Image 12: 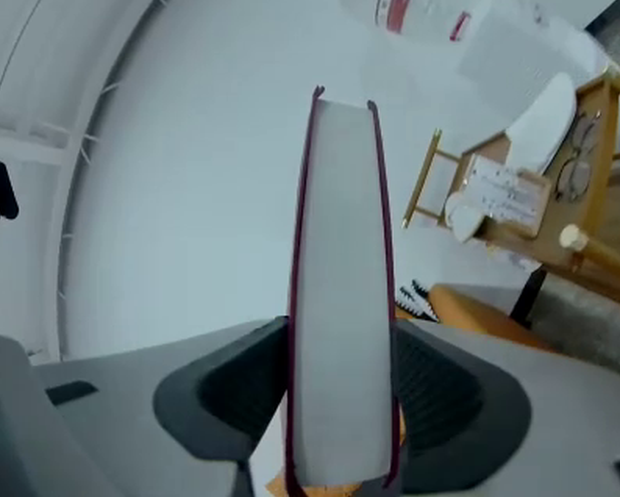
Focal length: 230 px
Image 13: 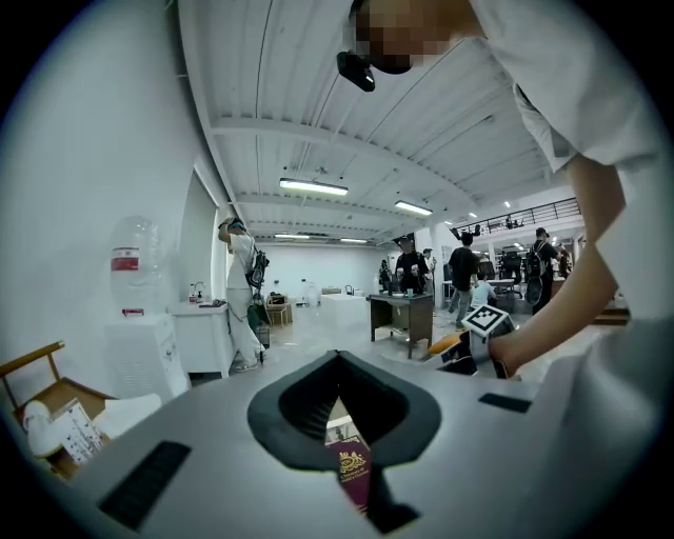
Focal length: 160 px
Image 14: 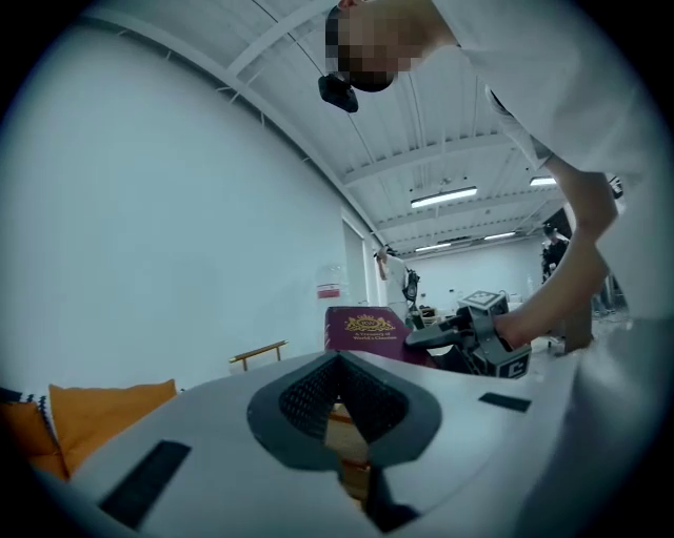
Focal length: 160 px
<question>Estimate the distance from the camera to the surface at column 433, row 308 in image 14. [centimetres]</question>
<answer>around 393.8cm</answer>
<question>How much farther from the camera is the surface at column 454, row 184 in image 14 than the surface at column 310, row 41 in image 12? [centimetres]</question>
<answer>171.8cm</answer>
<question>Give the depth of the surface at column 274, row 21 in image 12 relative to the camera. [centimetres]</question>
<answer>around 92.6cm</answer>
